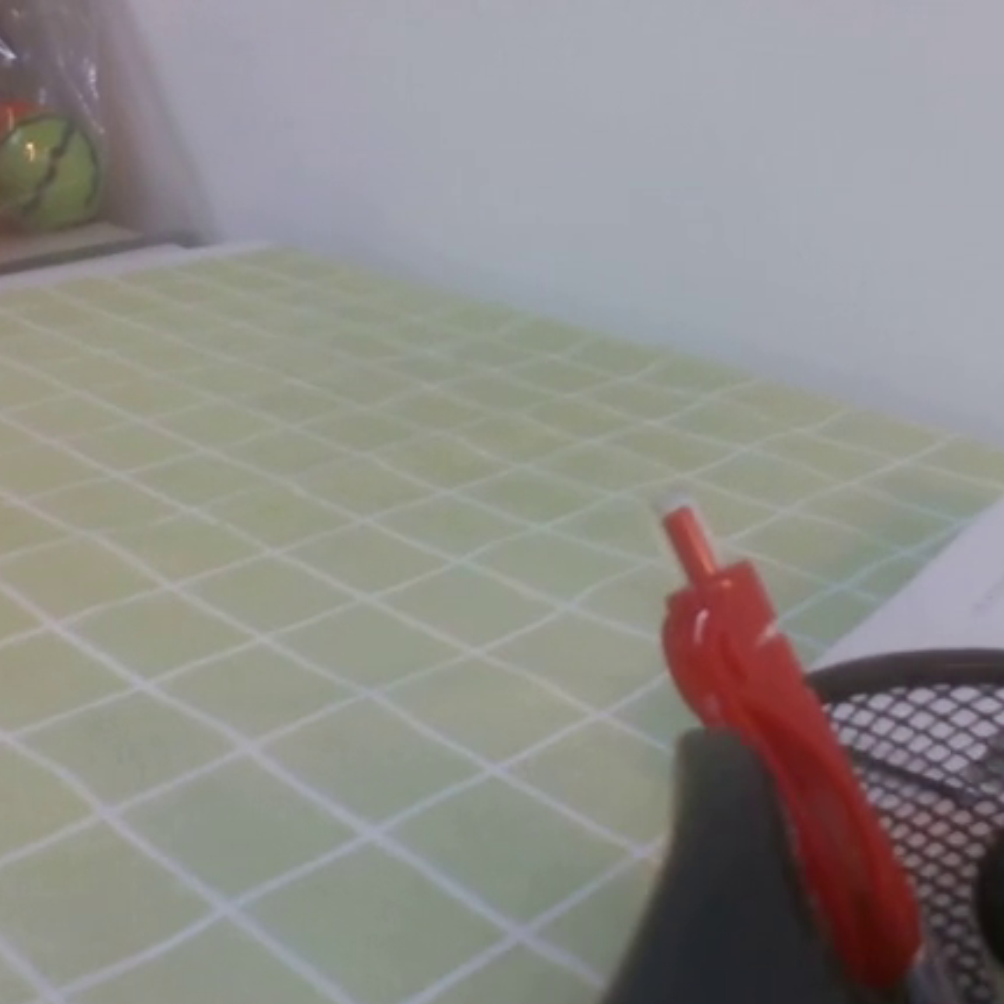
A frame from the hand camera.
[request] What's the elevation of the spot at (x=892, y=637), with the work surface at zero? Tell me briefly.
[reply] Its height is 2.2 cm.
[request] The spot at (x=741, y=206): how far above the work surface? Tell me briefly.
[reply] It's 7.5 cm up.
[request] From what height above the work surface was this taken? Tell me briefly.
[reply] It's 19.4 cm up.
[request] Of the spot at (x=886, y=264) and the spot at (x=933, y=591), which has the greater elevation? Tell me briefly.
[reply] The spot at (x=886, y=264) is higher.
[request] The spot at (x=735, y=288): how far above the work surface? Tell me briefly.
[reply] Its height is 3.7 cm.
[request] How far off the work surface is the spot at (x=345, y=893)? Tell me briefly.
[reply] It's 0.0 cm up.
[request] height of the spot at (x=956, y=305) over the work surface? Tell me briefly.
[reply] It's 5.0 cm up.
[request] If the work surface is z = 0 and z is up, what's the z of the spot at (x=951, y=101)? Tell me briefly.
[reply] Its height is 12.8 cm.
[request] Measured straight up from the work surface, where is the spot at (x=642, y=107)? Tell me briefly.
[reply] Its height is 11.1 cm.
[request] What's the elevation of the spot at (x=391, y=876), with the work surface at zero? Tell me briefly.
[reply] It's 0.0 cm up.
